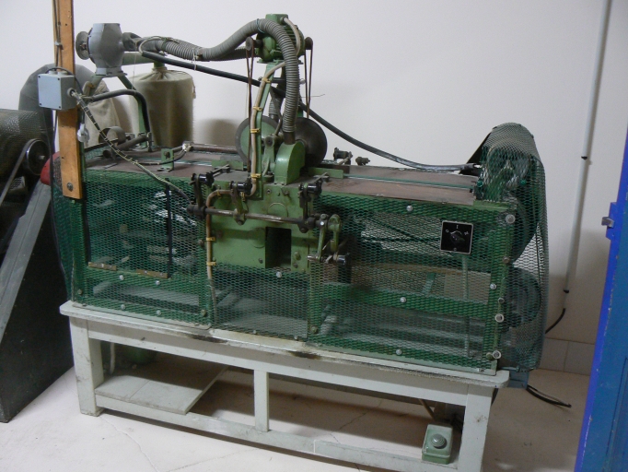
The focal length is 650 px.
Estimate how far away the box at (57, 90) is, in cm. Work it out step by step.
Edges: (57, 71), (57, 110)
Real size ≈ 14.4 cm
Size in pixels = 110 − 71 = 39 px
Depth = focal length × real size / size in pixels = 650 × 14.4 / 39 = 240.0 cm
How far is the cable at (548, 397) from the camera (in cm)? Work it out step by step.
Edges: (525, 387), (570, 408)
Real size ≈ 23.2 cm
Size in pixels = √((570 − 525)² + (408 − 387)²) = 50 px
Depth = focal length × real size / size in pixels = 650 × 23.2 / 50 = 301.6 cm
